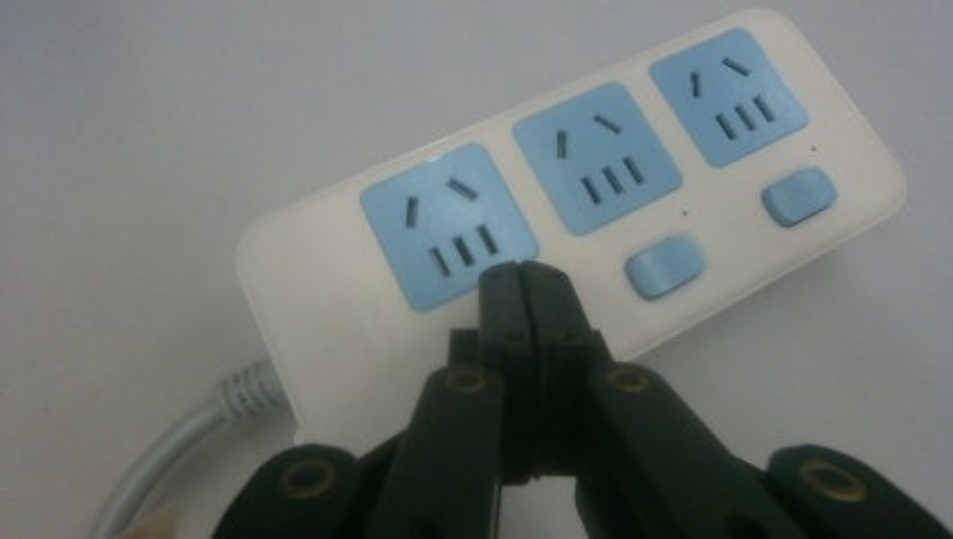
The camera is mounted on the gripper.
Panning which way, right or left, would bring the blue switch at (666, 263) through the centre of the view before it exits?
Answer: right
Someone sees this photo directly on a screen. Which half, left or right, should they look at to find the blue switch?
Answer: right
